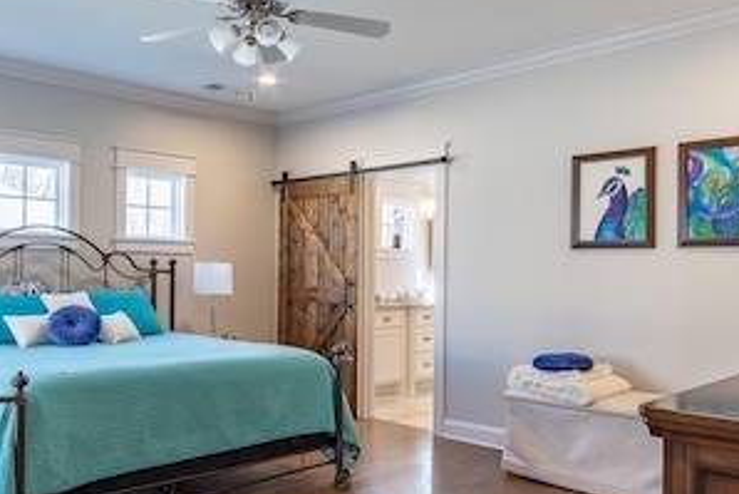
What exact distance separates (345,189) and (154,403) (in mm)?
3383

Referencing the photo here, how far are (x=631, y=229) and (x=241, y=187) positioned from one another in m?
3.51

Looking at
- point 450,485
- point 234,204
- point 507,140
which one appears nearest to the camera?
point 450,485

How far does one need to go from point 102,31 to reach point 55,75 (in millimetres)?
1117

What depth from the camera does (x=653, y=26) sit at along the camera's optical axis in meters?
4.79

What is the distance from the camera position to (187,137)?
21.0 ft

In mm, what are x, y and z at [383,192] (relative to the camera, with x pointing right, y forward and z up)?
(102, 7881, 576)

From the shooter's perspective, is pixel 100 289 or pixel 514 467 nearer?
pixel 514 467

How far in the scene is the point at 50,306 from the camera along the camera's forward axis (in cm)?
482

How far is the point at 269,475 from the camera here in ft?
14.7

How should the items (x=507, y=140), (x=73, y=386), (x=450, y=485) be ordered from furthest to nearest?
(x=507, y=140) → (x=450, y=485) → (x=73, y=386)

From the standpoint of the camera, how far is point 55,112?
5.47m

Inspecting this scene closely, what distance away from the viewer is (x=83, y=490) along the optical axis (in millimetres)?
3206

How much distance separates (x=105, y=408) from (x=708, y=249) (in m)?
3.55

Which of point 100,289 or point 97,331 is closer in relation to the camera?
point 97,331

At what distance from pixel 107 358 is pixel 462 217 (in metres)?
2.92

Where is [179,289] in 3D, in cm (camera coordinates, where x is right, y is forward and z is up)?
(-170, 628, -38)

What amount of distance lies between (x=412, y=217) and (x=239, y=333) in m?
2.70

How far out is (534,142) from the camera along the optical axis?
537cm

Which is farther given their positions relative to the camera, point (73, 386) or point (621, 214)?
point (621, 214)

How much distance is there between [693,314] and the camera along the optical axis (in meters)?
4.66

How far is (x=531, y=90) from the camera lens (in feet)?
17.7

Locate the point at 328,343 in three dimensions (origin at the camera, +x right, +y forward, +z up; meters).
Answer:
(-0.41, 6.66, -0.89)
